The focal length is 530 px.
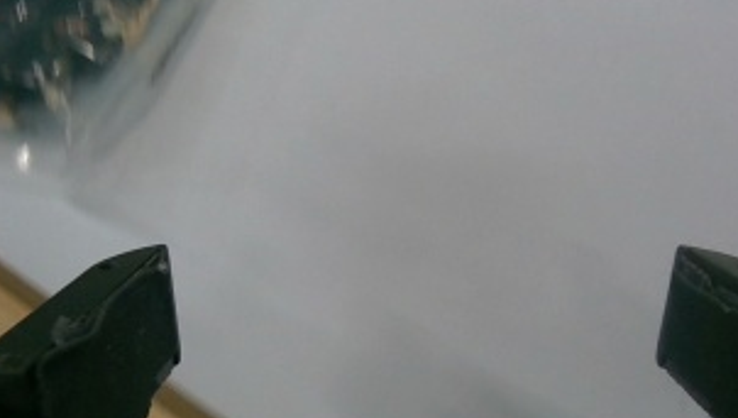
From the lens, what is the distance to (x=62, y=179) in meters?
0.192

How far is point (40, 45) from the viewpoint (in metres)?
0.197

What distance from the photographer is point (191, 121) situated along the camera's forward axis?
20.3 centimetres

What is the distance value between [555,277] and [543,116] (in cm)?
6.4

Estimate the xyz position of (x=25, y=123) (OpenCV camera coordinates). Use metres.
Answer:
(-0.124, -0.031, 0.192)

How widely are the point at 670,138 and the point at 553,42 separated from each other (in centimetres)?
6.0

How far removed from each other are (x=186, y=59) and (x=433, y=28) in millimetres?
103

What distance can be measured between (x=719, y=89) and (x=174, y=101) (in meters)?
0.205

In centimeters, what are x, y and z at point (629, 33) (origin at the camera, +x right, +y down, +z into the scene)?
(10.4, -7.0, 21.5)

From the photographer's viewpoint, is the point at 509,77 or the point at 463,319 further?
the point at 509,77

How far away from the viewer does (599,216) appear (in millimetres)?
169

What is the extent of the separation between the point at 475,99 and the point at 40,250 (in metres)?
0.161

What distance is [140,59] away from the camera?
0.218 meters

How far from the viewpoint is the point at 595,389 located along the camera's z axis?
14.0cm

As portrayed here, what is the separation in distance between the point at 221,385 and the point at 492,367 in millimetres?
76

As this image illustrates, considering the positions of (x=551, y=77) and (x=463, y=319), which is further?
(x=551, y=77)

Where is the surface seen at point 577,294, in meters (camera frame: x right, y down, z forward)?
(0.062, 0.025, 0.155)

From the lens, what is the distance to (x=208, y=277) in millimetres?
165

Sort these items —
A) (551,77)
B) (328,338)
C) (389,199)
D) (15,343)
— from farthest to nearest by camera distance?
1. (551,77)
2. (389,199)
3. (328,338)
4. (15,343)

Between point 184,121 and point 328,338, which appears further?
point 184,121

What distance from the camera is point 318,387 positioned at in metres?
0.145

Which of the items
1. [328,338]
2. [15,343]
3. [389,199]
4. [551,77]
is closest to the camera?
[15,343]

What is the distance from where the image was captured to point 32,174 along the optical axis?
19.5cm
